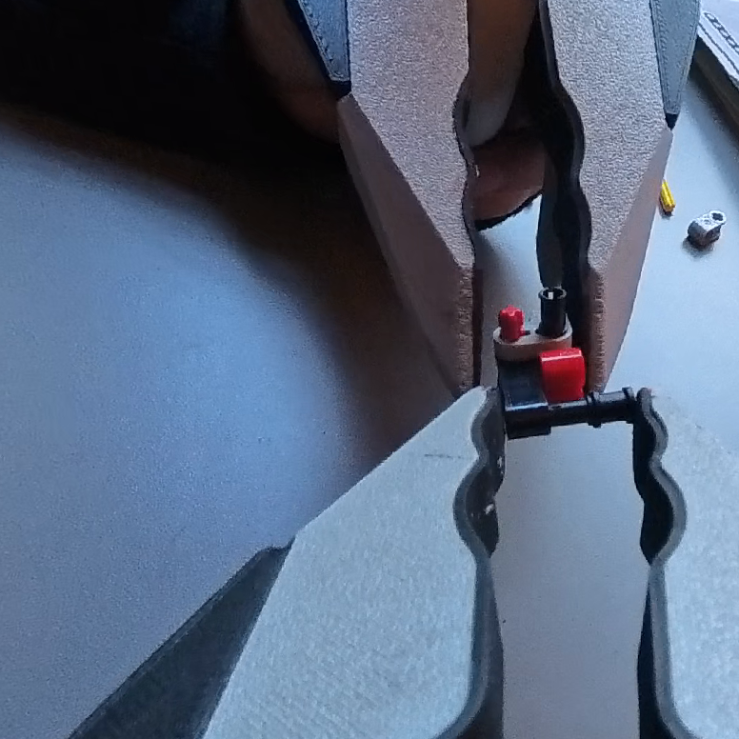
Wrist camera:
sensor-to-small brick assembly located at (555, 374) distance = 13.8 cm
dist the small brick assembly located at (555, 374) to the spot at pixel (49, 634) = 13.2 cm
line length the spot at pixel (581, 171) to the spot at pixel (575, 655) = 11.5 cm
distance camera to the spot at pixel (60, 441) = 22.9 cm
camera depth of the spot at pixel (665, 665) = 7.0 cm
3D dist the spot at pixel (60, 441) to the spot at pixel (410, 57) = 13.5 cm
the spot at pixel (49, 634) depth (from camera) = 19.2 cm
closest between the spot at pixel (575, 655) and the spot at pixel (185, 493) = the spot at pixel (575, 655)
